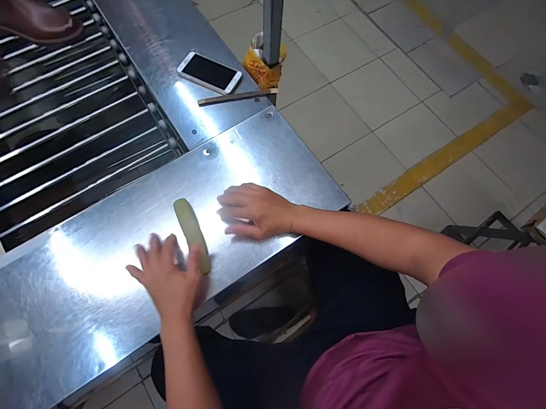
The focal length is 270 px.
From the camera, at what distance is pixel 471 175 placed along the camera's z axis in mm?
1446

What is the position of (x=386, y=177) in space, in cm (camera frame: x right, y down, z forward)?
(61.7, -14.6, 147.0)

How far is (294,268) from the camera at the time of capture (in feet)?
3.963

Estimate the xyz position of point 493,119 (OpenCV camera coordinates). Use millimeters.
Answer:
(1200, -464, 1477)

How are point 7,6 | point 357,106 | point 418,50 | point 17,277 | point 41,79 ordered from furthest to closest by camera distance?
point 418,50
point 357,106
point 41,79
point 7,6
point 17,277

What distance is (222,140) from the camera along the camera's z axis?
0.615m

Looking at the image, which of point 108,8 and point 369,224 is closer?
point 369,224

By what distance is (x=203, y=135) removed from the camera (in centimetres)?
62.3

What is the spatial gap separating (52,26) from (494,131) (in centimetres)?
194.5

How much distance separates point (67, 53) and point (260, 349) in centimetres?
94.6

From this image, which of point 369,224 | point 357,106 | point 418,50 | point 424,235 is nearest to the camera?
point 424,235

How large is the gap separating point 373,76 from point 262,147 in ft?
4.238

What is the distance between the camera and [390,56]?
166.9cm

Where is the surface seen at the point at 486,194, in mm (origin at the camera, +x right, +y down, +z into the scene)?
(1129, -55, 1433)

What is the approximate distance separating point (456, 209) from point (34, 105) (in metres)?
1.811

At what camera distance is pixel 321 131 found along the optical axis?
1.710 meters

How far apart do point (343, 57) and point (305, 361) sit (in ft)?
5.666

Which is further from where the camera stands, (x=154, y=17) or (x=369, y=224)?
(x=154, y=17)

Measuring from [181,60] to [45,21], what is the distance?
0.369 meters

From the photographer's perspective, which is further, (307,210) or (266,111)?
(266,111)

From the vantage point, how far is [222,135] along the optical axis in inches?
24.32

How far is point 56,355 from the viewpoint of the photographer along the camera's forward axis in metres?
0.480

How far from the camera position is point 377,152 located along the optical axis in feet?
4.851
